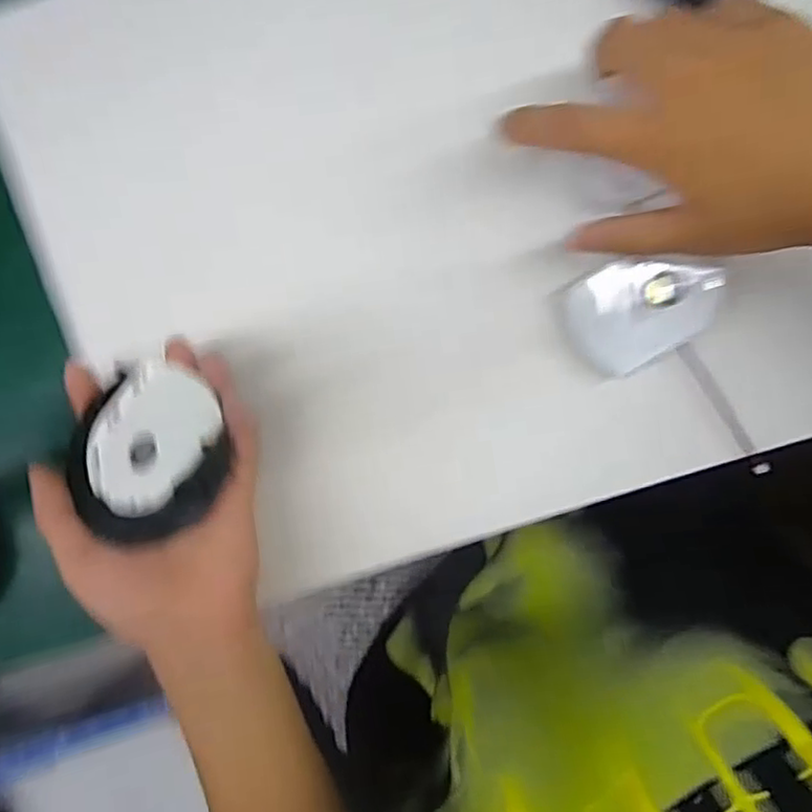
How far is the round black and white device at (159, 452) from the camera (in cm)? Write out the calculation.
Opposite edges: (152, 358), (152, 545)
Real size ≈ 9.9 cm
Size in pixels = 545 - 358 = 187 px
Focal length ≈ 690 px
Distance = focal length × real size / size in pixels = 690 × 9.9 / 187 = 36.5 cm
